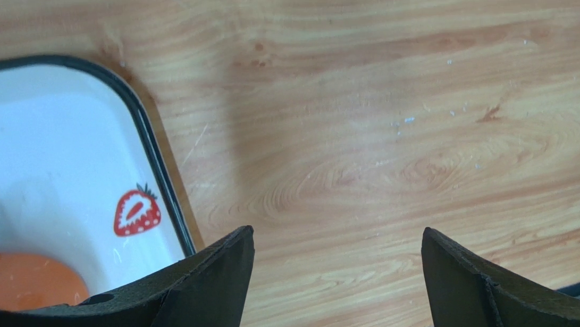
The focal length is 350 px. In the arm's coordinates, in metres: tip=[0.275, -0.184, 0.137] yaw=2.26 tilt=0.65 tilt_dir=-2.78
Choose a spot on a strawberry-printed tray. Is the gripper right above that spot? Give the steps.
Strawberry-printed tray: pixel (87, 210)
Going straight down, the gripper lands at: (300, 176)
Error right in the picture ~ -0.150 m
Error up in the picture ~ -0.017 m
Picture right, in the arm's axes = (cos(yaw), sin(yaw)) = (cos(2.26), sin(2.26)) = (-0.636, 0.772)
Picture up, in the arm's axes = (-sin(yaw), cos(yaw)) = (-0.772, -0.636)
Move = error right * picture right + error up * picture up = -0.150 * (-0.636, 0.772) + (-0.017) * (-0.772, -0.636) = (0.109, -0.105) m
New position = tip + move = (0.275, -0.184) + (0.109, -0.105) = (0.384, -0.289) m
Distance to move = sqrt(0.109**2 + (-0.105)**2) = 0.151 m
Lined up (within 0.02 m)? 0.151 >= 0.02, so no
